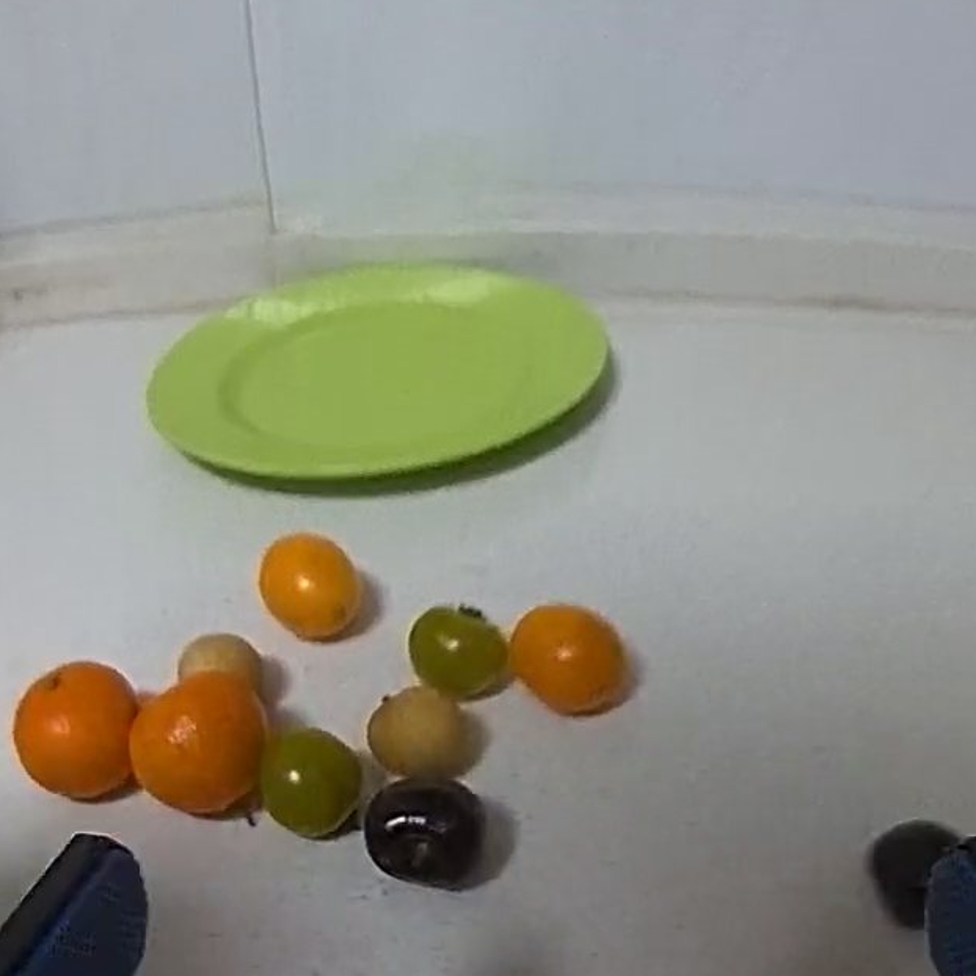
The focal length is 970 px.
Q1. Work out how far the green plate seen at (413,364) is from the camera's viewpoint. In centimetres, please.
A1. 46.3cm.

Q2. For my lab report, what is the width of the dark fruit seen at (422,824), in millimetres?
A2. 29mm.

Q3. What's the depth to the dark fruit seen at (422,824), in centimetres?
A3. 22.5cm.

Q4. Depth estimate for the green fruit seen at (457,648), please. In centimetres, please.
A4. 27.9cm.

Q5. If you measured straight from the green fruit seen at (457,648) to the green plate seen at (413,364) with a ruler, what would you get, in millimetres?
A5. 223mm.

